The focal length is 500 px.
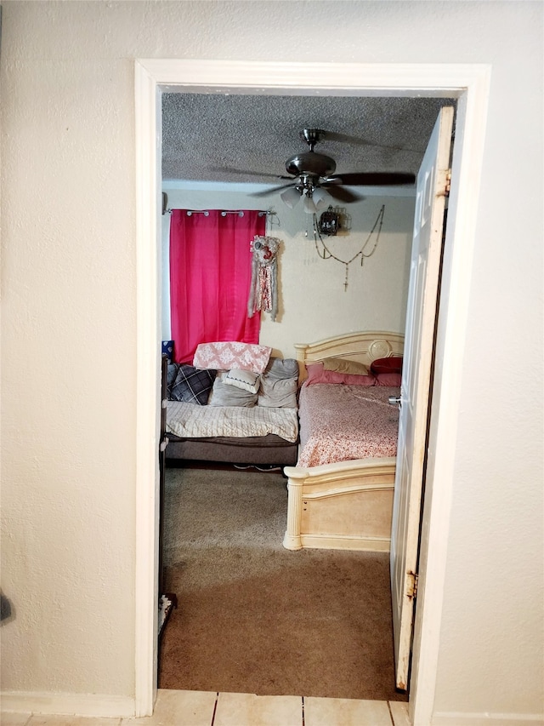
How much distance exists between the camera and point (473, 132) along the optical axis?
1430mm

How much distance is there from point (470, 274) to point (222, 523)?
232 cm

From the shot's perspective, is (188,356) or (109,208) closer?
(109,208)

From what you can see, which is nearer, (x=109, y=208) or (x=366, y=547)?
(x=109, y=208)

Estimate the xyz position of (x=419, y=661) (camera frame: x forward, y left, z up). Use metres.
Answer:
(1.68, -0.50, -1.01)

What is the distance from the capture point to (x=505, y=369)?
5.08 feet

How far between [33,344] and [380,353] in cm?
377

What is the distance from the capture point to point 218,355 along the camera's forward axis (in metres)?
4.87

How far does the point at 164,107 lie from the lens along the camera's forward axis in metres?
2.71

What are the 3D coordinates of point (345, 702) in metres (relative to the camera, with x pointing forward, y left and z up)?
(1.84, -0.27, -1.25)

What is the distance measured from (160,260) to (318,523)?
1884mm

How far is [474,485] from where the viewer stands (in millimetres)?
1607

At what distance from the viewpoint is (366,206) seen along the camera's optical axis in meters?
4.77

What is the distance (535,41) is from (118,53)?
1206 mm

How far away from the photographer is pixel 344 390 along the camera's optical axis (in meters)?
4.27

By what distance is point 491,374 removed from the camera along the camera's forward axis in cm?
155

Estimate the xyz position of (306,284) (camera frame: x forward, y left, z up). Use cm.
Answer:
(489, -34, 77)

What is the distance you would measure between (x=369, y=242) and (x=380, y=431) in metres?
2.30

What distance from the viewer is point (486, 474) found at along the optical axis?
1.60 m

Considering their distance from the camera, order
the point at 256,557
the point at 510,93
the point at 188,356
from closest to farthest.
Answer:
the point at 510,93 < the point at 256,557 < the point at 188,356

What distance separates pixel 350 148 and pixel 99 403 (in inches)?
104

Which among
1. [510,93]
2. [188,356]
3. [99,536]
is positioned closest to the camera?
[510,93]

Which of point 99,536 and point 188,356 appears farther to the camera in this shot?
point 188,356
